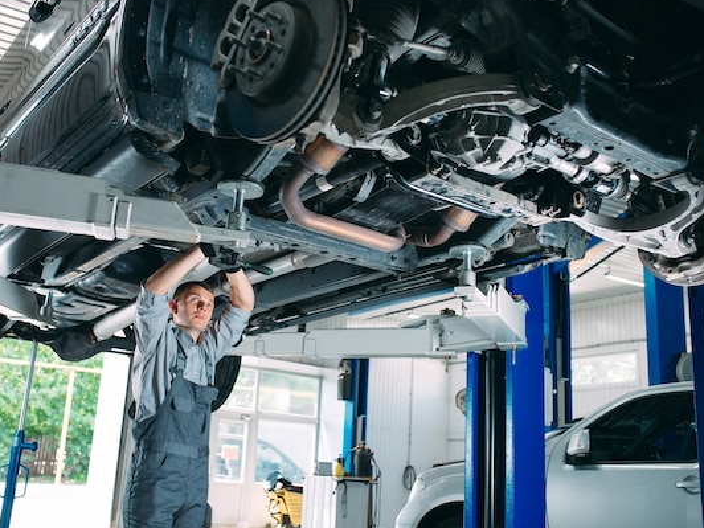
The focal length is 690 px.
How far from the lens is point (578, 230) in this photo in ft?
9.42

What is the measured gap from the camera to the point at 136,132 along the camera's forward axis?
2028 mm

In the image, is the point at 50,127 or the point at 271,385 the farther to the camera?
the point at 271,385

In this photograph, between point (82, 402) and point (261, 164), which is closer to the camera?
point (261, 164)

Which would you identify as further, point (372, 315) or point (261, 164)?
point (372, 315)

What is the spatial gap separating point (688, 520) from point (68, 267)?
3229 mm

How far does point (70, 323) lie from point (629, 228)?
3.57 metres

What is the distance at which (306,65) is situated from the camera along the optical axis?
155 centimetres

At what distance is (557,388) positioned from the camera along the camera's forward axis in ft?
19.9

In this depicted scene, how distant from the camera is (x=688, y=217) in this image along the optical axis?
2.25m

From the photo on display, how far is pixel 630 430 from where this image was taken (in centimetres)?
392

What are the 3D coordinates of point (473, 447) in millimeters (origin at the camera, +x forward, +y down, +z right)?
(3573, 947, 623)

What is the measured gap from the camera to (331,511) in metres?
7.47

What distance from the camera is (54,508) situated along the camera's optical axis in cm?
1150

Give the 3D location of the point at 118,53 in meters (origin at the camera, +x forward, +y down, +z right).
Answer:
(1.94, -0.59, -0.65)

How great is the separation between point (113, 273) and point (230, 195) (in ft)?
5.21

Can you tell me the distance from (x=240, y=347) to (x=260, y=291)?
1.86 ft

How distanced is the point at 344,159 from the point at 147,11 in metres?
0.76

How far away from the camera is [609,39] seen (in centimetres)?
188

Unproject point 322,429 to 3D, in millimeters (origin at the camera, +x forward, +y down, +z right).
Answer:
(13228, 3154, -568)

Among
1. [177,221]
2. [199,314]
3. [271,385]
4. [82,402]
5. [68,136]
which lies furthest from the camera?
[82,402]

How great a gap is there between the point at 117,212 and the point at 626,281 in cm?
1129

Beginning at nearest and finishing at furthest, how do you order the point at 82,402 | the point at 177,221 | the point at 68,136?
the point at 177,221, the point at 68,136, the point at 82,402
